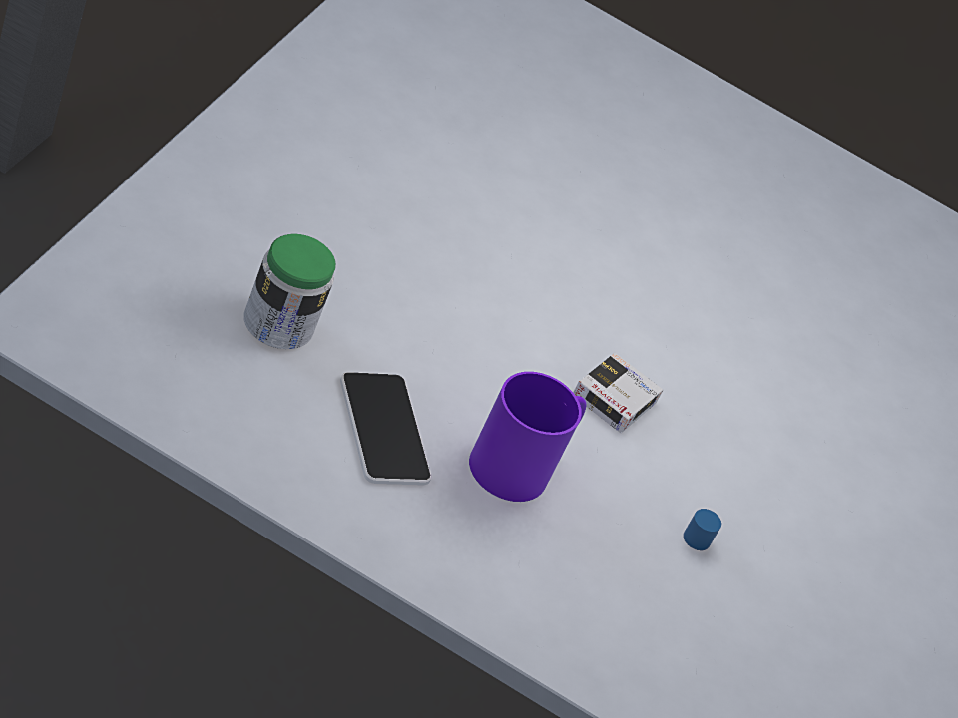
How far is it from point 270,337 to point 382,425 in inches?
6.20

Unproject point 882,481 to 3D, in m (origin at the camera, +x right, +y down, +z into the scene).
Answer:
(0.472, 0.143, 2.776)

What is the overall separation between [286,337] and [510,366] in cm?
27.5

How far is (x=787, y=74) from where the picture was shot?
4.984m

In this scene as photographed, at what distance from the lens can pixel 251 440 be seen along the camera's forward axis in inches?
98.49

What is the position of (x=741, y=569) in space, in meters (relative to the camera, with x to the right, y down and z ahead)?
(0.288, 0.231, 2.600)

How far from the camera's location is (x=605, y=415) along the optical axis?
269.0cm

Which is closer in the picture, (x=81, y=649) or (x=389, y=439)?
(x=389, y=439)

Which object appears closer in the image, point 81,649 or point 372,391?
point 372,391

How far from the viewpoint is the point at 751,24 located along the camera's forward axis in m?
5.073

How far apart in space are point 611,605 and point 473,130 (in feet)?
2.462

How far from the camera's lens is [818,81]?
5.003 metres

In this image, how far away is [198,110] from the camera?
4294 mm

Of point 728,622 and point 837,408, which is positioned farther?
point 837,408

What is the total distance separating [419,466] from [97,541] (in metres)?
1.122

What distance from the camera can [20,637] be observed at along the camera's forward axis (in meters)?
3.367

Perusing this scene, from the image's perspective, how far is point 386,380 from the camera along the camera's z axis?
2617 millimetres
